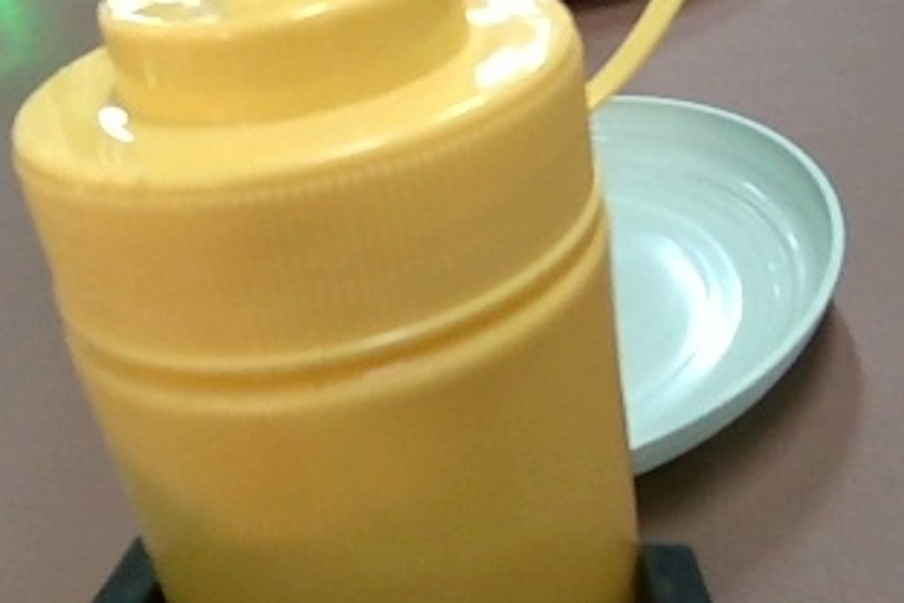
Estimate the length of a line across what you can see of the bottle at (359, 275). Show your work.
True size ~ 5.0 cm
Edge pixels: (64, 321), (606, 238)
Apparent size = sqrt((606 - 64)**2 + (321 - 238)**2) = 548 px
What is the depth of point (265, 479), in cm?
9.8
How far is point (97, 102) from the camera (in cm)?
10.0
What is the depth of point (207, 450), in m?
0.10
